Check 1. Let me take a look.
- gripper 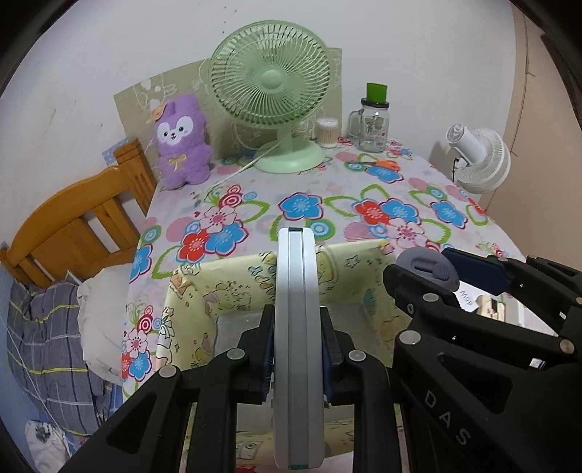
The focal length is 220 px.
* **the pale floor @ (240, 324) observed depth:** 241 millimeters
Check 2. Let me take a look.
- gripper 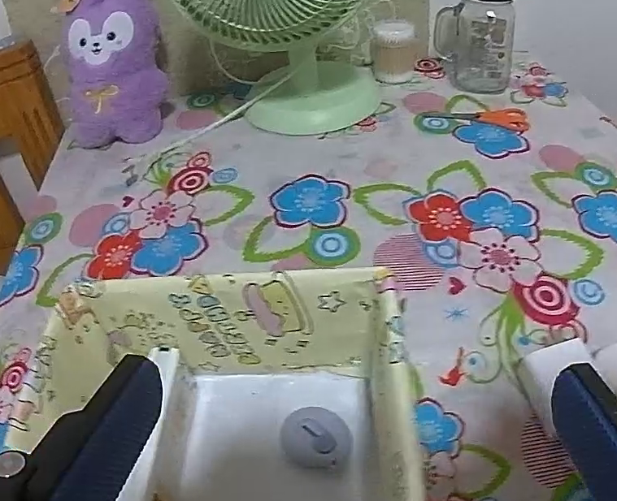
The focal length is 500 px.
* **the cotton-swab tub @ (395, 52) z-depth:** 615 millimeters
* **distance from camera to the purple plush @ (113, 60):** 536 millimeters
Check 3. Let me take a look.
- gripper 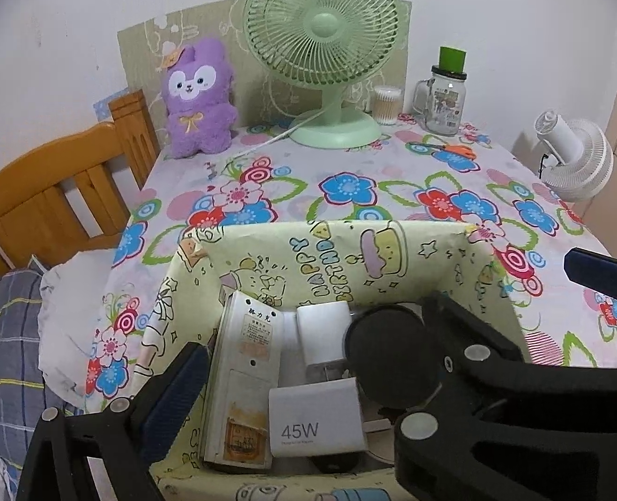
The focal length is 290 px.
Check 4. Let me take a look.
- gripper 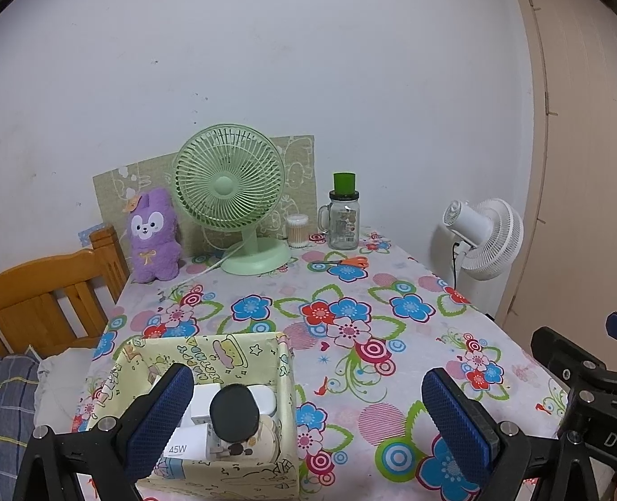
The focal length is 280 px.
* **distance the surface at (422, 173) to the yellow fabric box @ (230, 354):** 817 millimeters
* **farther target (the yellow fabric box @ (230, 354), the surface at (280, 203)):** the surface at (280, 203)
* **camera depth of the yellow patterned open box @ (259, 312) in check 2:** 285 millimeters
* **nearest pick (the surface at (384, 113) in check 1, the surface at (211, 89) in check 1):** the surface at (211, 89) in check 1
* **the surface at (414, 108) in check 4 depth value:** 738 millimeters
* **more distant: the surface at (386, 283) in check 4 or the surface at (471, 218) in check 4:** the surface at (471, 218) in check 4
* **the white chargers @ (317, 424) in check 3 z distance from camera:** 144 millimeters
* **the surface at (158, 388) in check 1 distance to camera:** 54 millimeters
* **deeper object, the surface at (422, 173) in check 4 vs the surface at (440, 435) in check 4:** the surface at (422, 173) in check 4
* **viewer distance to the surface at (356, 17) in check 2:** 652 millimeters
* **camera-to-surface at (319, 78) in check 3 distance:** 360 millimeters
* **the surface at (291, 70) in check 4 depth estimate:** 607 millimeters
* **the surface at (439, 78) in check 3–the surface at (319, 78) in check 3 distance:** 263 millimeters
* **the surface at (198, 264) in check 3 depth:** 181 millimeters
